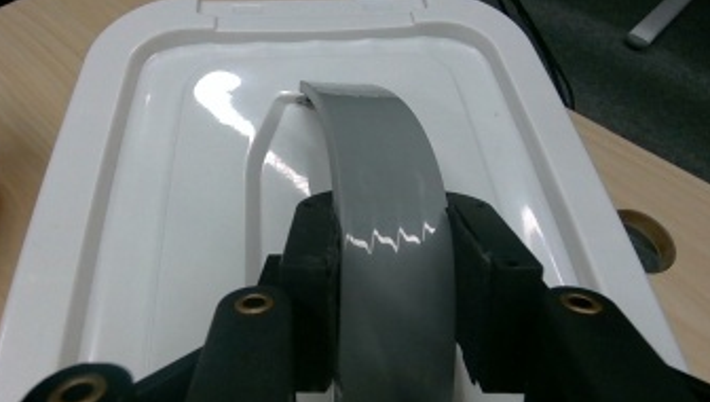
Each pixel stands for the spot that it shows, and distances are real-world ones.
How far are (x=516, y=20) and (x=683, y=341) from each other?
1416 mm

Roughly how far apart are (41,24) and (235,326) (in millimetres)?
466

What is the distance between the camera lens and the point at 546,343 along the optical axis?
0.07 meters

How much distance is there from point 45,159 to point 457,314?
34.3cm

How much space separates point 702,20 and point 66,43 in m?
1.88

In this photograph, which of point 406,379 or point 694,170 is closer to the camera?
point 406,379

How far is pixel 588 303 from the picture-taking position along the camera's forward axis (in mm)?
73

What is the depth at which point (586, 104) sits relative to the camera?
1.29 meters

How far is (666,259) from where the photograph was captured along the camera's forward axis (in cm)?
31.6

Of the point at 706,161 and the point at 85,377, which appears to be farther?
the point at 706,161

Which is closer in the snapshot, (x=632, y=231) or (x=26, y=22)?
(x=632, y=231)

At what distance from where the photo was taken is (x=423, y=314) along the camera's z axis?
0.09m

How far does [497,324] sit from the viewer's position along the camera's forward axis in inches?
3.02

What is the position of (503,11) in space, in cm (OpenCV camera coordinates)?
(48.8, -62.0, 150.1)

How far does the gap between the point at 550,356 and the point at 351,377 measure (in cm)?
3.5

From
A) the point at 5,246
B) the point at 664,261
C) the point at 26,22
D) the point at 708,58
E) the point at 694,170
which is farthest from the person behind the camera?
the point at 708,58

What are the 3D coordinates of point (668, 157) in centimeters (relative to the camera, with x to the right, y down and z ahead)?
(81.9, -11.3, 119.9)

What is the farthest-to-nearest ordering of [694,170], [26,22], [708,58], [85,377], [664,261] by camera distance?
[708,58], [694,170], [26,22], [664,261], [85,377]

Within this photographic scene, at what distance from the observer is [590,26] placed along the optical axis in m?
1.49

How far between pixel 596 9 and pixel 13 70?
1687 millimetres

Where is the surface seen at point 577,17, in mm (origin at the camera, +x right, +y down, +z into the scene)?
(732, -601, 1506)

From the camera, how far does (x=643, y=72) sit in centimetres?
137.4

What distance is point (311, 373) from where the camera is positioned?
0.258 ft
